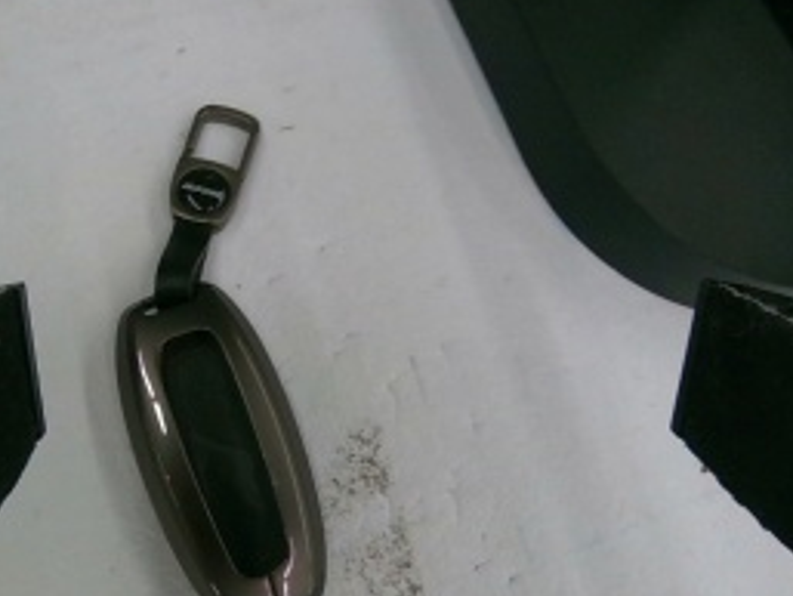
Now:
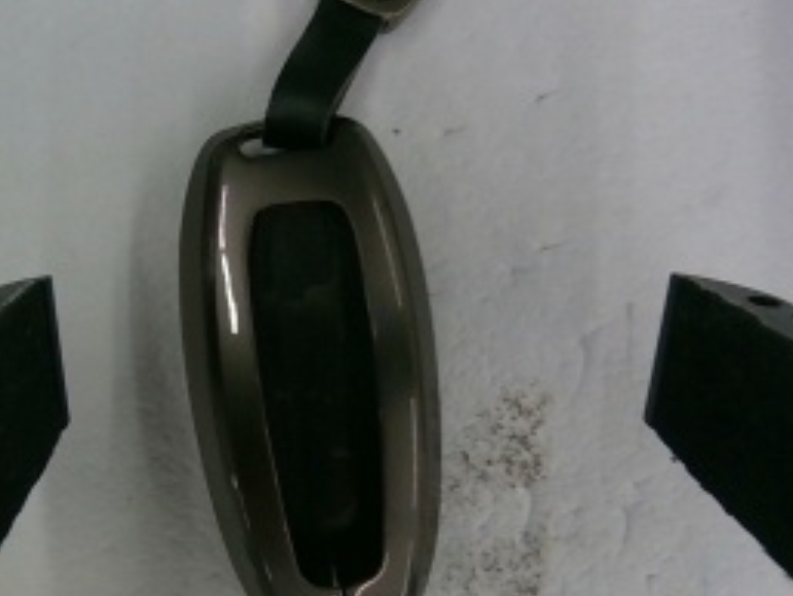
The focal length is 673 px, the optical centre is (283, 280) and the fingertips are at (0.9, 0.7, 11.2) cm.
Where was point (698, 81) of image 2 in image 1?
[411, 220]
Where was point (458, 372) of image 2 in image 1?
[316, 426]
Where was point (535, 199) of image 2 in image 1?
[335, 307]
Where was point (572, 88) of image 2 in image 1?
[339, 239]
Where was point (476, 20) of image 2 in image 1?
[271, 213]
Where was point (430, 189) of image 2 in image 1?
[268, 316]
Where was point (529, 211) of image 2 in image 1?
[333, 315]
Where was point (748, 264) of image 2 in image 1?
[476, 316]
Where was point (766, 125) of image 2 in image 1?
[458, 235]
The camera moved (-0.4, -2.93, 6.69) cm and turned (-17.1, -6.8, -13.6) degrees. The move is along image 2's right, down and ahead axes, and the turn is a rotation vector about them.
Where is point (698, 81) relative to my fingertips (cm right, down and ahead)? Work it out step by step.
In image 1: (411, 220)
Lens distortion: small
Corrected for the turn = (411, 220) rotated by (17.1, 6.8, 13.6) degrees = (545, 48)
Disparity in x = 545 − 698 = -153 px
Pixels from centre = 545 − 283 = 262 px
Depth = (focal length × move right − pixels from centre × move ahead) ÷ disparity = (673 × (-0.4) − 262 × 6.69) ÷ (-153) = (-269.2 − 1752.78) ÷ (-153) = -2021.98 ÷ (-153) = 13.2 cm
Right of the camera = (x − centre x) × depth ÷ focal length = (698 − 283) × 13.2 ÷ 673 = 8.1 cm
Down from the camera = (y − centre y) × depth ÷ focal length = (81 − 280) × 13.2 ÷ 673 = -3.9 cm
Offset = (right, down, depth) − fingertips = (8.1, -3.9, 13.2) − (0.9, 0.7, 11.2) = (7.2, -4.6, 2.0) cm
Between the fingers? no
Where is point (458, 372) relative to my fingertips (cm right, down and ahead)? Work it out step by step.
In image 1: (316, 426)
Lens distortion: small
Corrected for the turn = (316, 426) rotated by (17.1, 6.8, 13.6) degrees = (384, 238)
Disparity in y = 238 − 372 = -134 px
Pixels from centre = 238 − 280 = -42 px
Depth = (focal length × move down − pixels from centre × move ahead) ÷ disparity = (673 × (-2.93) − (-42) × 6.69) ÷ (-134) = (-1971.89 − (-280.98)) ÷ (-134) = -1690.91 ÷ (-134) = 12.6 cm
Right of the camera = (x − centre x) × depth ÷ focal length = (458 − 283) × 12.6 ÷ 673 = 3.3 cm
Down from the camera = (y − centre y) × depth ÷ focal length = (372 − 280) × 12.6 ÷ 673 = 1.7 cm
Offset = (right, down, depth) − fingertips = (3.3, 1.7, 12.6) − (0.9, 0.7, 11.2) = (2.4, 1.0, 1.4) cm
Between the fingers? maybe
